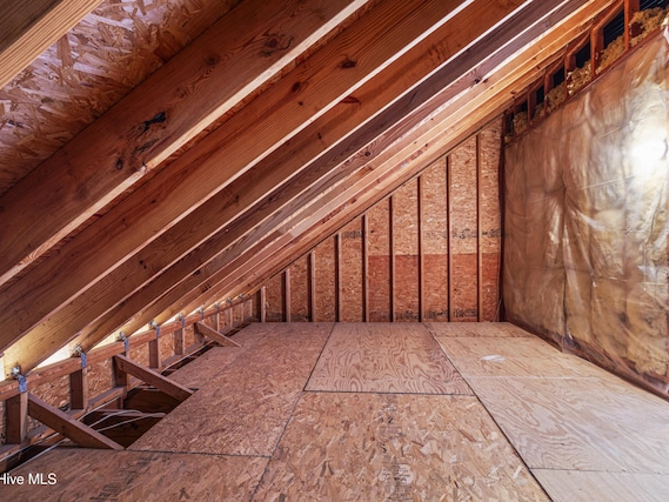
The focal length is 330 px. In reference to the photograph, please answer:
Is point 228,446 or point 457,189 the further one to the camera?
point 457,189

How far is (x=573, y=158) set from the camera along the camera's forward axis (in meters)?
3.42

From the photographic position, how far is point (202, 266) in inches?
95.4

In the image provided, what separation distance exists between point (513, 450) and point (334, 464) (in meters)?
1.00

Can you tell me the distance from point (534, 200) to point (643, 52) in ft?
6.45

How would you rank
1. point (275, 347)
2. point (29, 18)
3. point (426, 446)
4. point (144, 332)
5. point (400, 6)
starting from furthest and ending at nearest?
point (275, 347) > point (144, 332) > point (426, 446) > point (400, 6) > point (29, 18)

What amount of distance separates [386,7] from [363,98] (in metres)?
0.44

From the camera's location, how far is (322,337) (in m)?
4.56

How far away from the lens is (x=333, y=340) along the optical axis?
14.4 feet

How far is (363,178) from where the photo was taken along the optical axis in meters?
3.00

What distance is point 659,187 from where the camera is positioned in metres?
2.49

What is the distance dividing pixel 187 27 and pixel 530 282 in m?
4.78

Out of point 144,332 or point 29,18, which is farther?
point 144,332

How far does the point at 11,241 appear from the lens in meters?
1.03

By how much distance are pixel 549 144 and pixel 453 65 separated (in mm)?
2701

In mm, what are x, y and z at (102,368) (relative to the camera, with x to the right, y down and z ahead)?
(-1970, 998, 2720)

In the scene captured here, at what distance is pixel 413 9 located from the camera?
124 centimetres

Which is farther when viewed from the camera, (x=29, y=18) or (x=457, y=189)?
(x=457, y=189)

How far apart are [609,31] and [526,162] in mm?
1528

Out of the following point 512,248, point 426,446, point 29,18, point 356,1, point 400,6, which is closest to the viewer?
point 29,18

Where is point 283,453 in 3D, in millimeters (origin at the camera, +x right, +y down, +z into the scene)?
(-289, 1145, 1843)

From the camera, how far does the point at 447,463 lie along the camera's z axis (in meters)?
1.74

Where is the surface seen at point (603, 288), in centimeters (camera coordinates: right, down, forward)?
(243, 34, 303)
